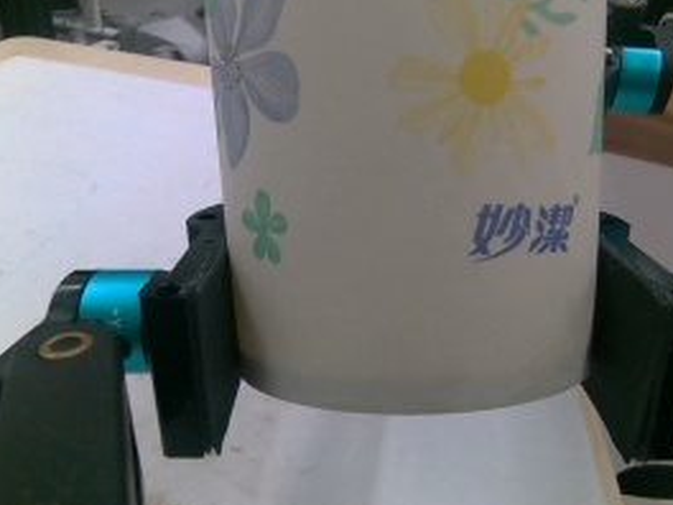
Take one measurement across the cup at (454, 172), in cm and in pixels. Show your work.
Physical span ≈ 5.6 cm
Edge pixels: (220, 172), (597, 172)
Span in pixels = 597 − 220 = 377 px
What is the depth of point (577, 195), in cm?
7.8
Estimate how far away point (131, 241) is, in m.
0.329
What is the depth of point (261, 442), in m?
0.229
